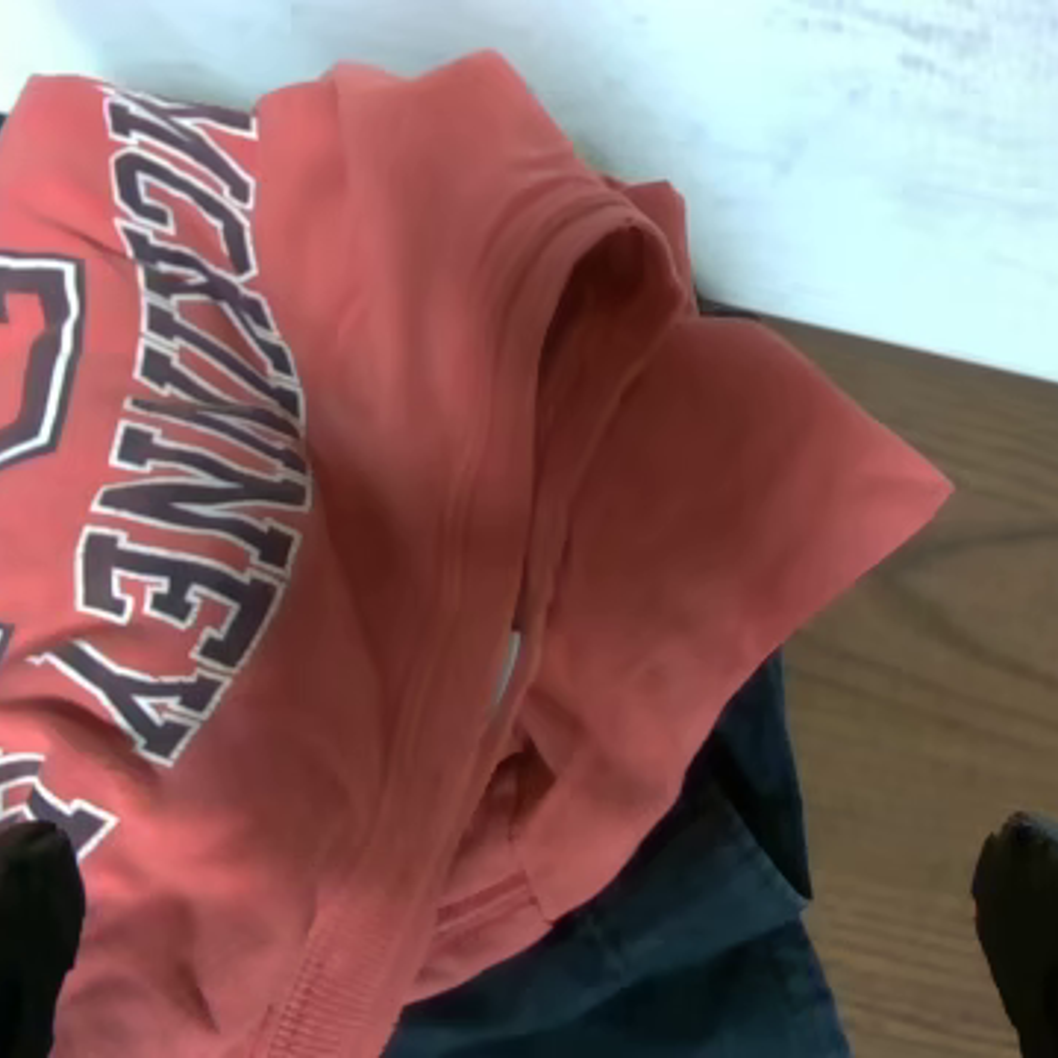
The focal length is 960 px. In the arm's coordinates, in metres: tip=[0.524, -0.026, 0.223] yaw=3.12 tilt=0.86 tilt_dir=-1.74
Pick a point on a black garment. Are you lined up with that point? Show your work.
Black garment: at (674, 971)
Going straight down, the gripper lands at: (436, 896)
Offset right in the picture ≈ 0.053 m
Offset up in the picture ≈ -0.015 m
Picture right, in the arm's axes = (cos(yaw), sin(yaw)) = (cos(3.12), sin(3.12)) = (-1.000, 0.022)
Picture up, in the arm's axes = (-sin(yaw), cos(yaw)) = (-0.022, -1.000)
Move = offset right × picture right + offset up × picture up = 0.053 × (-1.000, 0.022) + (-0.015) × (-0.022, -1.000) = (-0.053, 0.016) m
Target = tip + move = (0.524, -0.026) + (-0.053, 0.016) = (0.471, -0.010) m
Distance to move = √((-0.053)² + 0.016²) = 0.055 m
Lined up (within 0.02 m)? 0.055 ≥ 0.02, so no
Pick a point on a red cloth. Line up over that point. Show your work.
Red cloth: at (345, 436)
Going straight down, the gripper lands at: (436, 896)
Offset right in the picture ≈ -0.027 m
Offset up in the picture ≈ 0.101 m
Picture right, in the arm's axes = (cos(yaw), sin(yaw)) = (cos(3.12), sin(3.12)) = (-1.000, 0.022)
Picture up, in the arm's axes = (-sin(yaw), cos(yaw)) = (-0.022, -1.000)
Move = offset right × picture right + offset up × picture up = -0.027 × (-1.000, 0.022) + 0.101 × (-0.022, -1.000) = (0.025, -0.102) m
Target = tip + move = (0.524, -0.026) + (0.025, -0.102) = (0.549, -0.128) m
Distance to move = √(0.025² + (-0.102)²) = 0.105 m
Lined up before moving (within 0.02 m)? 0.105 ≥ 0.02, so no
